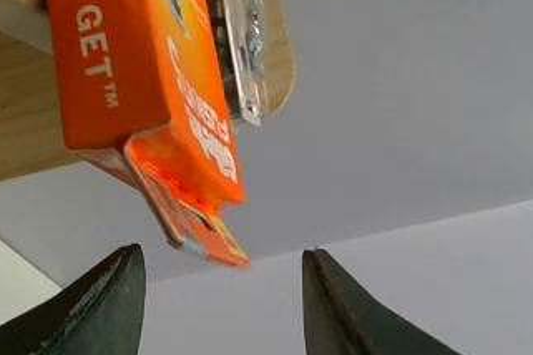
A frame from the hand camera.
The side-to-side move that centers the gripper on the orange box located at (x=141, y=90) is 0.018 m to the left.
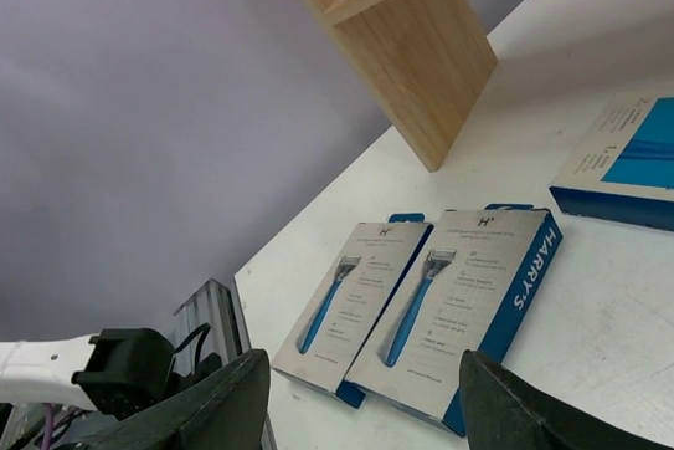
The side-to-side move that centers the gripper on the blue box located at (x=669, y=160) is 0.221 m to the right.
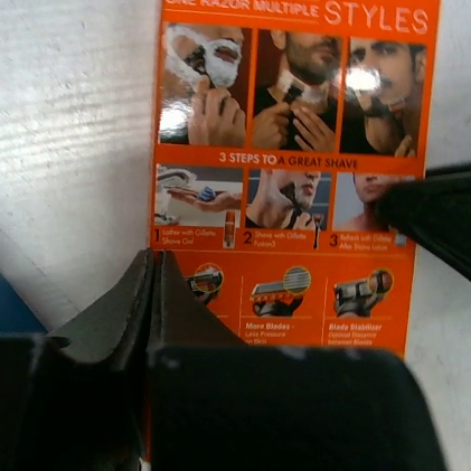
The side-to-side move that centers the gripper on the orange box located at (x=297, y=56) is 0.045 m to the right.
